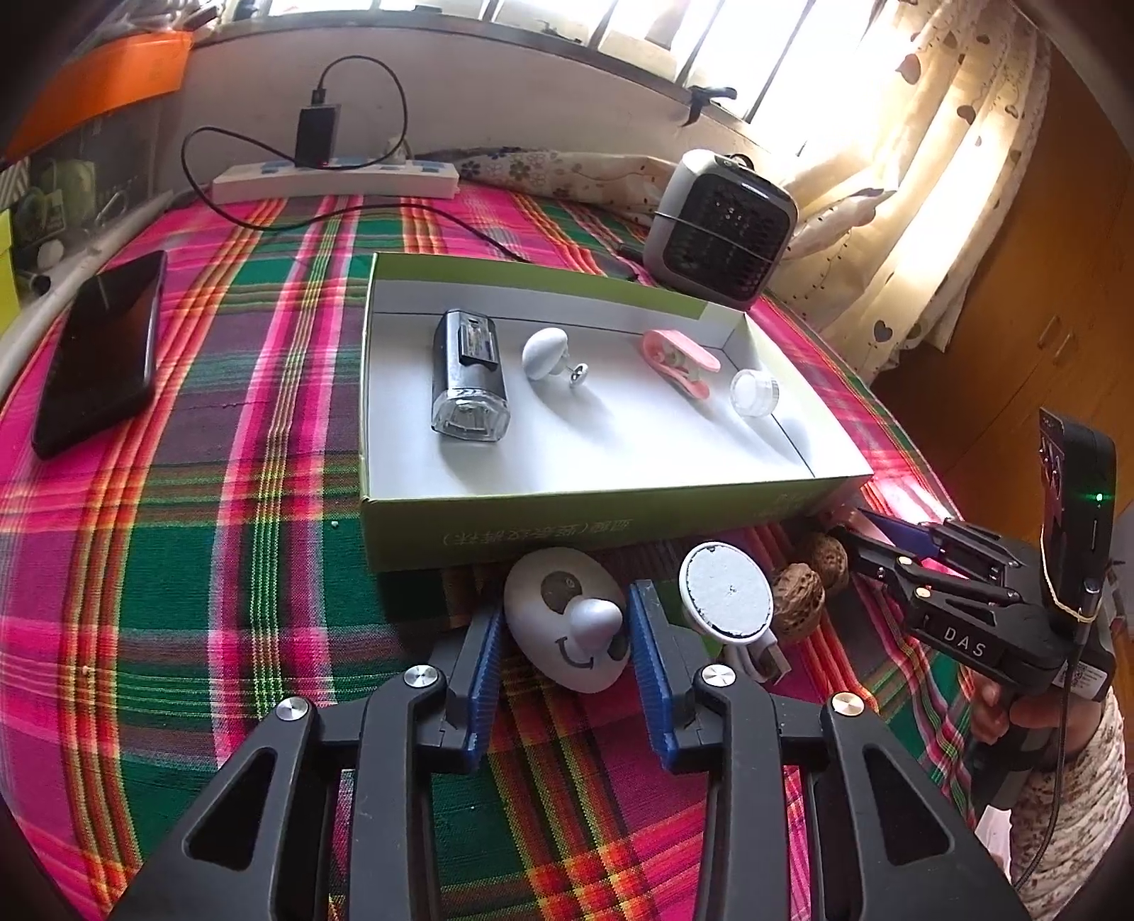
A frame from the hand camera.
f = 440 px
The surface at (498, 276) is 1.1 inches above the table.
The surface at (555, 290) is 1.0 inches above the table.
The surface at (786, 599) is 0.9 inches above the table.
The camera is 4.8 inches above the table.
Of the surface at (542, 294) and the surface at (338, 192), the surface at (338, 192) is lower.
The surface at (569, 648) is 0.8 inches above the table.
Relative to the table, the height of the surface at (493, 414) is 0.7 inches.
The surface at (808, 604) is 1.0 inches above the table.
